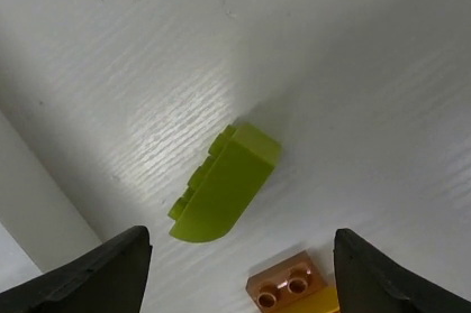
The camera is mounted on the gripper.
Q: After going 50 mm forward, am I still short of the lime curved brick seen at (243, 156)? Write 1 for yes and 0 for no.
A: 0
